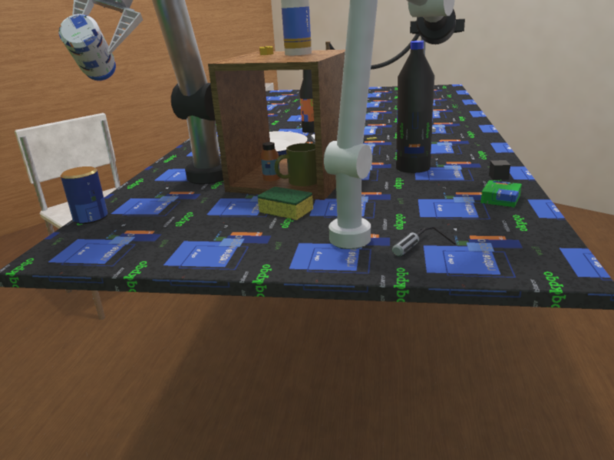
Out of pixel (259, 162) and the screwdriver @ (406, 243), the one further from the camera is pixel (259, 162).
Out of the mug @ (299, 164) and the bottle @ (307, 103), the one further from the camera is the bottle.
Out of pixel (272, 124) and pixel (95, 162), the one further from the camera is pixel (95, 162).
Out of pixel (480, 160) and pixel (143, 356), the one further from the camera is pixel (143, 356).
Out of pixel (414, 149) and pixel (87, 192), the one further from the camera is pixel (414, 149).
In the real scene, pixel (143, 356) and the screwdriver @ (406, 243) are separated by 1.55 m, point to point.
